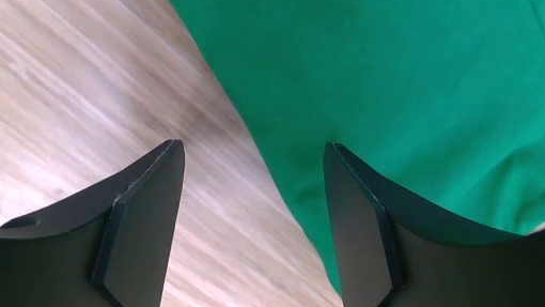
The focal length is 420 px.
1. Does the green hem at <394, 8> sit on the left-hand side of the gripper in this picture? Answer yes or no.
No
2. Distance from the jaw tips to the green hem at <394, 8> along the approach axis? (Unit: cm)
The green hem at <394, 8> is 3.5 cm ahead.
